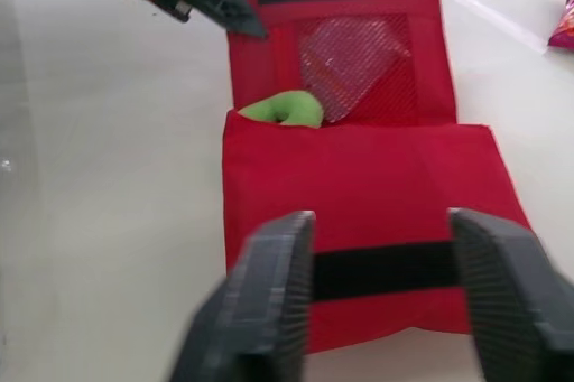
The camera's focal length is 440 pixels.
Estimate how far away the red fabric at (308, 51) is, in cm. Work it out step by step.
Actual size ≈ 18.1 cm
Edges: (230, 57), (445, 41)
Apparent size = √((445 - 230)² + (57 - 41)²) = 216 px
Distance from the camera = focal length · actual size / apparent size = 440 · 18.1 / 216 = 36.9 cm
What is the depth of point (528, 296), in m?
0.06
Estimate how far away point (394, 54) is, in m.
0.36
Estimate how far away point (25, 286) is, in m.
0.25
